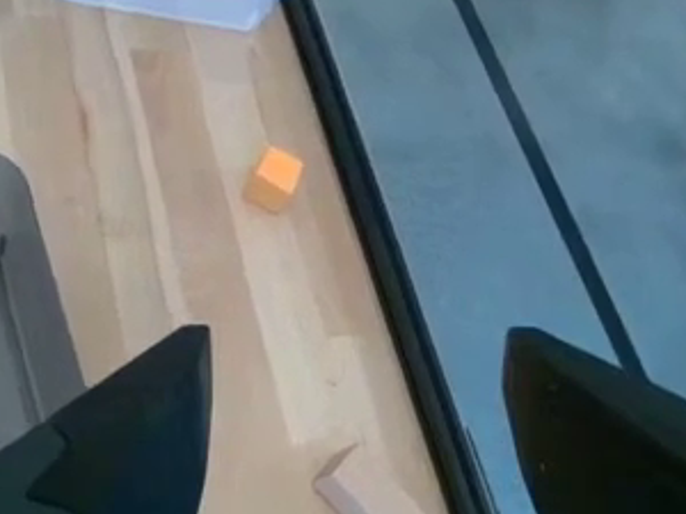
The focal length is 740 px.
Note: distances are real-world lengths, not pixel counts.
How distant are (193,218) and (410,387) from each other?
0.641 feet

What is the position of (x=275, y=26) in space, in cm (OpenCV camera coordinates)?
(-5.9, -20.0, 63.3)

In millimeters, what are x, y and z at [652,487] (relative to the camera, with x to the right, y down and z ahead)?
(29, 22, 72)

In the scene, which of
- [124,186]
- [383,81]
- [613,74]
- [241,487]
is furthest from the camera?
[613,74]

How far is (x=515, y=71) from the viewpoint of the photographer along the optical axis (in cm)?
224.7

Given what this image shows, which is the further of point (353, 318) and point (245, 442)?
point (353, 318)

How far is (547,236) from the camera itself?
78.85 inches

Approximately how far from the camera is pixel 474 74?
215.0 centimetres

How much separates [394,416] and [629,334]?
1.632 meters

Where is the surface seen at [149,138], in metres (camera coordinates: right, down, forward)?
(-0.141, -0.086, 0.527)

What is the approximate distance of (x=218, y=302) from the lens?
49.6cm

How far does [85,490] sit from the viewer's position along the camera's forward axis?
6.3 centimetres

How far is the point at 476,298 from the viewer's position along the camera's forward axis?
1787 millimetres

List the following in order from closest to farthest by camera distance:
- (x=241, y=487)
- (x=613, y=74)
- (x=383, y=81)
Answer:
(x=241, y=487)
(x=383, y=81)
(x=613, y=74)

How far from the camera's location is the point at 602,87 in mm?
2418

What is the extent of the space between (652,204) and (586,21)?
27.56 inches

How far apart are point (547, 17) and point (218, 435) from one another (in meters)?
2.306

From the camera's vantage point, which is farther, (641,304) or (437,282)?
(641,304)

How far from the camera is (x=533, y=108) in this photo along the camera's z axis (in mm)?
2211

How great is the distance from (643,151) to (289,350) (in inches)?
84.27

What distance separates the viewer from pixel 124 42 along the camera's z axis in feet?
1.814

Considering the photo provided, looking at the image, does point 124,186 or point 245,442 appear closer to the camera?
point 245,442

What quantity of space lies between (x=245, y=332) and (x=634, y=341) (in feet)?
5.602
